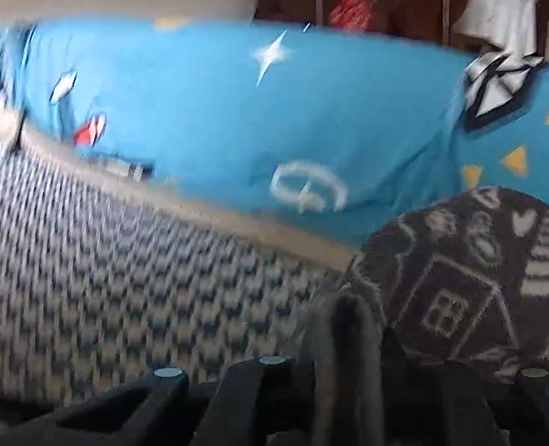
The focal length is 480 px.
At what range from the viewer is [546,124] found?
0.29 m

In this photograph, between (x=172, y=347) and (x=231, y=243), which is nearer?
(x=172, y=347)

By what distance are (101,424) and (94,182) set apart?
1.519ft

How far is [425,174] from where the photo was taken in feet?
1.09

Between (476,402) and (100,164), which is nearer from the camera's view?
(476,402)

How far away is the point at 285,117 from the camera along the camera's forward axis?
0.40 metres

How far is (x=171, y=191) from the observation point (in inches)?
18.52

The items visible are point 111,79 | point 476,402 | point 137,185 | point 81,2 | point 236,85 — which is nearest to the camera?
point 476,402

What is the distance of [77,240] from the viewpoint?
39.4 cm

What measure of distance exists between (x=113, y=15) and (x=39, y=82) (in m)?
0.76

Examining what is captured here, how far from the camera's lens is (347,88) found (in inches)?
14.59

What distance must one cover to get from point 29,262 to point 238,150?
21.1 cm

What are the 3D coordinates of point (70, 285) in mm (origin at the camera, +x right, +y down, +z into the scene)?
(-156, 46, 337)

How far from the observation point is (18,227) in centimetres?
41.1

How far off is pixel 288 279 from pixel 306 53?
196mm

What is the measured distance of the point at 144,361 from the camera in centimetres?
27.0

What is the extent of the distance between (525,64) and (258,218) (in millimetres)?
255

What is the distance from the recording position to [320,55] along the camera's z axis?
0.39 m

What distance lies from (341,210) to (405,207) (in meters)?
0.06

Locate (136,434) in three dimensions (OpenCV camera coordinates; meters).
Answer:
(-0.023, 0.033, 0.068)

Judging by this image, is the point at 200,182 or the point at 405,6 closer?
the point at 200,182

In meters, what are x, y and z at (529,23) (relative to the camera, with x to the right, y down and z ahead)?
(0.925, -0.755, 1.483)

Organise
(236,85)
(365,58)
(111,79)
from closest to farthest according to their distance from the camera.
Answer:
1. (365,58)
2. (236,85)
3. (111,79)
